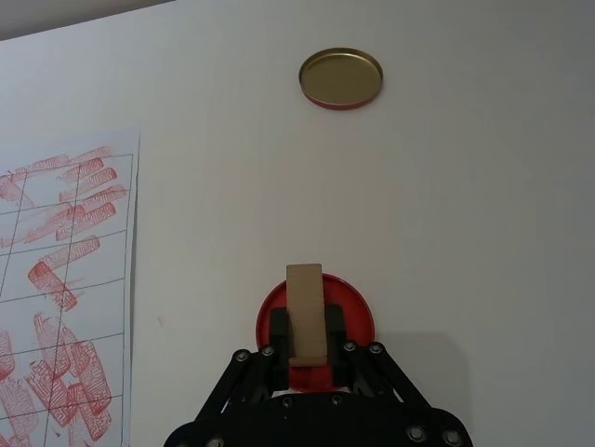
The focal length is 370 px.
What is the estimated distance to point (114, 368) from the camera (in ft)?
0.66

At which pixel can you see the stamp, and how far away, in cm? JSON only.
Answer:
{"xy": [306, 290], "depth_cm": 17.0}

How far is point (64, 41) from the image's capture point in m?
0.34

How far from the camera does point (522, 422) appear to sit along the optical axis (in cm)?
17.8

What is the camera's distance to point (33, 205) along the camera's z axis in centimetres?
25.3

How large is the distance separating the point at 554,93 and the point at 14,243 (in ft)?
1.31

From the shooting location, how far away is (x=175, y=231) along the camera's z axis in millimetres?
238

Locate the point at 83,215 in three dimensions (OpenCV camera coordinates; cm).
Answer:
(-14.5, -0.5, 24.7)

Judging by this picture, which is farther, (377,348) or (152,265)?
(152,265)

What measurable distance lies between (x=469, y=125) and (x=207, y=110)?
0.20 metres

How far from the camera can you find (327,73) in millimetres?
296

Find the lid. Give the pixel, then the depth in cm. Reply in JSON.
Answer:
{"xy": [341, 78], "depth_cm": 29.2}

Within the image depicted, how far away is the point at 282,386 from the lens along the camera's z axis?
147 millimetres

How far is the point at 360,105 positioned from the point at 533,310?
17.8 centimetres

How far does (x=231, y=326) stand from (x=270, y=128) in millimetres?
146

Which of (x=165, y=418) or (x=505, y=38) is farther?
(x=505, y=38)

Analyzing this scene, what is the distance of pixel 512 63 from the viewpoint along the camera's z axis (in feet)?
0.96

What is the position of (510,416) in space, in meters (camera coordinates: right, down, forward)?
(0.106, 0.095, 0.179)

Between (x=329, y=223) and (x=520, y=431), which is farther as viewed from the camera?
(x=329, y=223)
